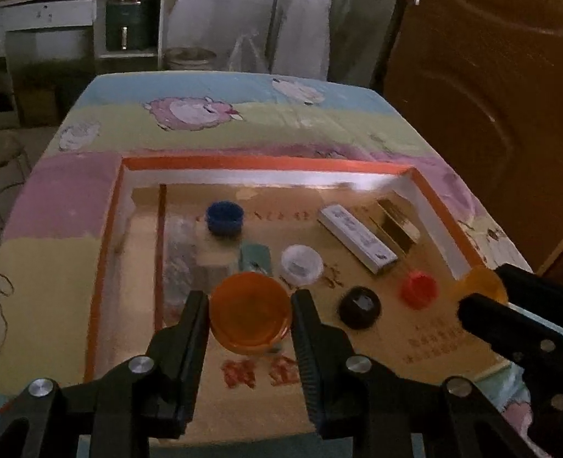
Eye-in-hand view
<question>Need to know if the surface at (206, 400) is further from the camera than the orange cap at pixel (250, 315).
(1) Yes
(2) No</question>
<answer>1</answer>
<question>What's the depth to the black cap at pixel (360, 307)?
(1) 22.4 cm
(2) 11.2 cm</question>
<answer>1</answer>
<question>Under 70 cm from the camera, the surface at (293, 70)?
(1) No
(2) Yes</question>
<answer>1</answer>
